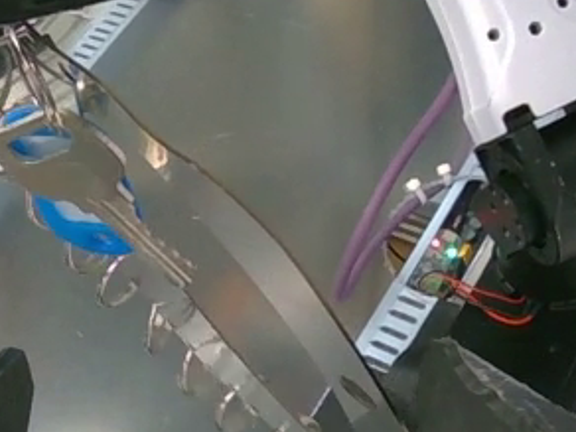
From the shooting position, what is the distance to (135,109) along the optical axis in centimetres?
68.2

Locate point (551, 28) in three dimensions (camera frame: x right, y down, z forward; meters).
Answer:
(0.120, -0.085, 0.404)

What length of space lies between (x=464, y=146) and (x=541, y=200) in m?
0.186

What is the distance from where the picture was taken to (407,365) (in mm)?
495

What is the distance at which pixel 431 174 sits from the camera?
0.577 metres

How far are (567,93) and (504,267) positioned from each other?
0.424 ft

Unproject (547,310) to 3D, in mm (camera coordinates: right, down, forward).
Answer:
(148, 55, 496)

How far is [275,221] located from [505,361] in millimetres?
182

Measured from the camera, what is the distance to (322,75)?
2.149 ft

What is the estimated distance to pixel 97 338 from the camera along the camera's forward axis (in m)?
0.559

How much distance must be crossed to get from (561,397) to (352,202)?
7.37 inches

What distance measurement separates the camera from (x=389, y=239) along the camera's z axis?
0.555 m

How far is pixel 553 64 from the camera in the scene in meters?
0.404

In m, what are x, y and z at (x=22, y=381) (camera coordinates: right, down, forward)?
(-0.047, 0.029, 0.146)

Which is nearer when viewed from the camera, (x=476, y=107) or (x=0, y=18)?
(x=0, y=18)

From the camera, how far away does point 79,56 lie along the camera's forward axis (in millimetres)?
739

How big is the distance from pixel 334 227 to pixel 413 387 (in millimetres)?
128

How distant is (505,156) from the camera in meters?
0.410

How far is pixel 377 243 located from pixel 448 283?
0.055 meters
